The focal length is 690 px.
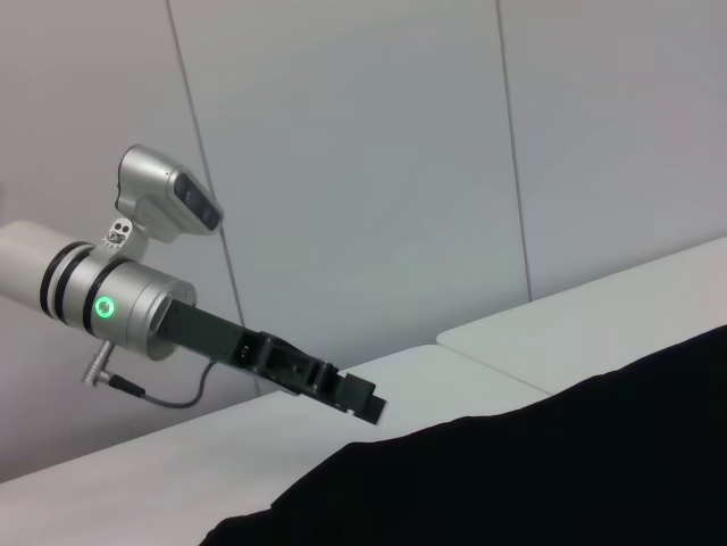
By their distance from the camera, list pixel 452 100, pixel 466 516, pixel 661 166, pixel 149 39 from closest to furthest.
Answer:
pixel 466 516, pixel 149 39, pixel 452 100, pixel 661 166

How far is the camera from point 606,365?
0.700 meters

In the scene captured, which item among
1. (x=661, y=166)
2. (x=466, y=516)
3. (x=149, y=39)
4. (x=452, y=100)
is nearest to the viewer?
(x=466, y=516)

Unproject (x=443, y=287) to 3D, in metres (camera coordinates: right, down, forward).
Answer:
(0.098, 0.016, 0.914)

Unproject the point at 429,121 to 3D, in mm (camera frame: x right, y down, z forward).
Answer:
(74, -192, 859)

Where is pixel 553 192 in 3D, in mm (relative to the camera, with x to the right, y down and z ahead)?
(251, -113, 945)

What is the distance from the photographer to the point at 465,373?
74.2 cm

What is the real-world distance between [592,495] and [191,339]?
302mm

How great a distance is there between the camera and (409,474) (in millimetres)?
548

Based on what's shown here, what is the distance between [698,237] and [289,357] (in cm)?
81.1

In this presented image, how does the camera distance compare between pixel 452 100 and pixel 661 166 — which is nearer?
pixel 452 100

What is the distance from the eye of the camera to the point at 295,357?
1.548ft

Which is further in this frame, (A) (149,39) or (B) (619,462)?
(A) (149,39)

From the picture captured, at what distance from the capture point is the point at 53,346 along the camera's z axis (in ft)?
2.495

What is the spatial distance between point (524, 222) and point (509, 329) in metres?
0.170

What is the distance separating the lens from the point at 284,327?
2.784 ft

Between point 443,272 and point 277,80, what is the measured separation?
32.2 centimetres

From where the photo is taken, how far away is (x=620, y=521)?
18.08 inches

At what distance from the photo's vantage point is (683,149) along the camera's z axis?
39.71 inches

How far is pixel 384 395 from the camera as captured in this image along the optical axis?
725 mm

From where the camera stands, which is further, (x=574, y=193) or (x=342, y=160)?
(x=574, y=193)

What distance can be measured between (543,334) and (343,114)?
352 mm

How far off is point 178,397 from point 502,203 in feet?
1.577
